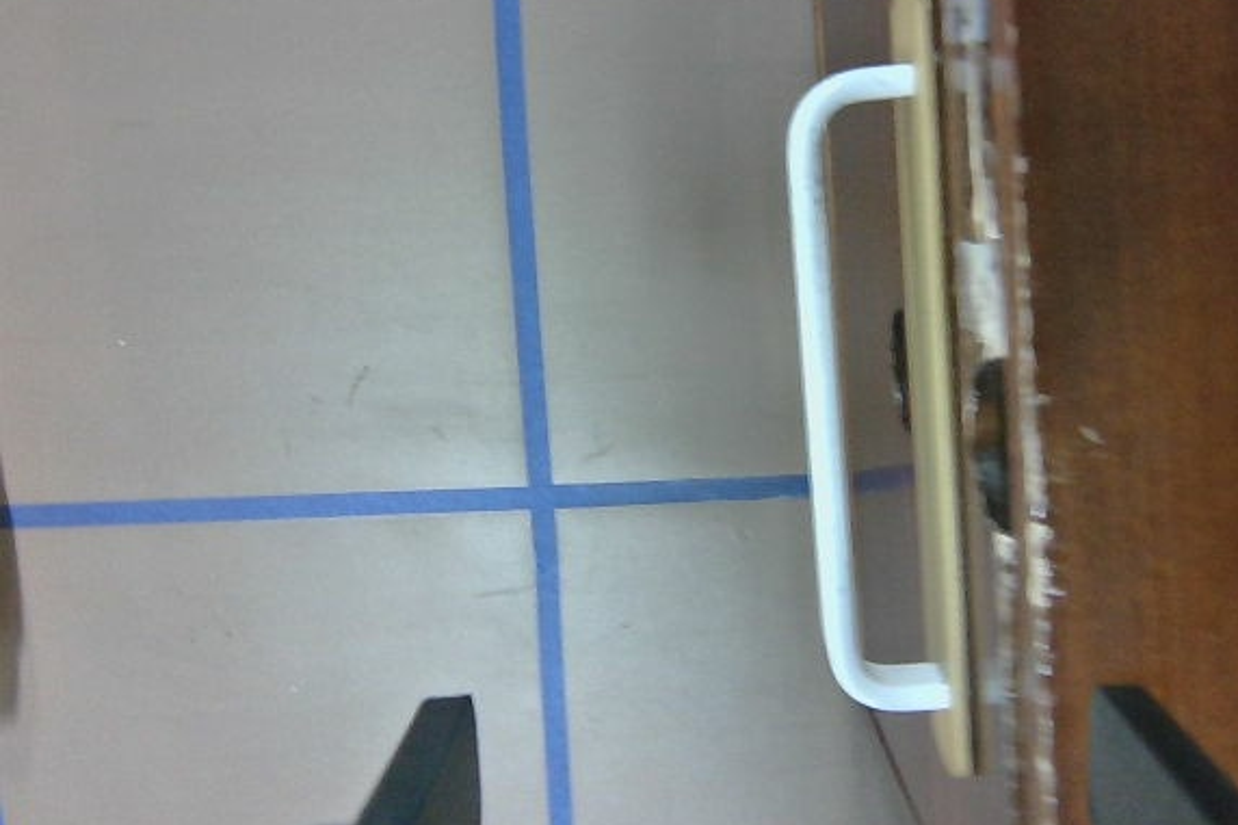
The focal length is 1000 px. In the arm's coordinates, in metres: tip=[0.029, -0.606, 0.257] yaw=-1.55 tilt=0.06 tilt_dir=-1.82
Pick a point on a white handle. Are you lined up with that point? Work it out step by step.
White handle: at (888, 685)
Where the gripper would land: (693, 410)
Offset right in the picture ≈ 0.043 m
Offset up in the picture ≈ -0.046 m
Picture right, in the arm's axes = (cos(yaw), sin(yaw)) = (cos(-1.55), sin(-1.55)) = (0.021, -1.000)
Picture up, in the arm's axes = (-sin(yaw), cos(yaw)) = (1.000, 0.021)
Move = offset right × picture right + offset up × picture up = 0.043 × (0.021, -1.000) + (-0.046) × (1.000, 0.021) = (-0.045, -0.044) m
New position = tip + move = (0.029, -0.606) + (-0.045, -0.044) = (-0.016, -0.650) m
Distance to move = √((-0.045)² + (-0.044)²) = 0.063 m
Lined up (within 0.02 m)? 0.063 ≥ 0.02, so no
